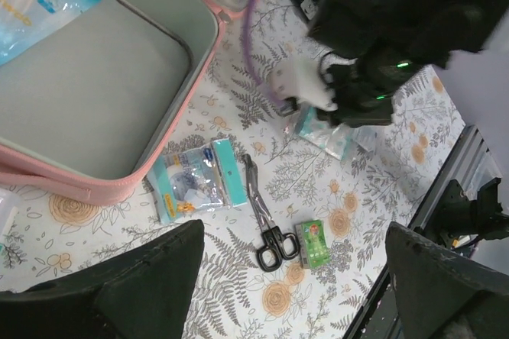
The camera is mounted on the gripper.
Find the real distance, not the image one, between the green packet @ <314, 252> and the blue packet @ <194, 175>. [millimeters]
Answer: about 179 millimetres
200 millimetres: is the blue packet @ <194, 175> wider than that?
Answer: no
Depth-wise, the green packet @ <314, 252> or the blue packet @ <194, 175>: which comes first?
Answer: the blue packet
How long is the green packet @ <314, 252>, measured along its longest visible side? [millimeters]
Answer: about 59 millimetres
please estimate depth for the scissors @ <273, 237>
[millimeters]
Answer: about 410 millimetres
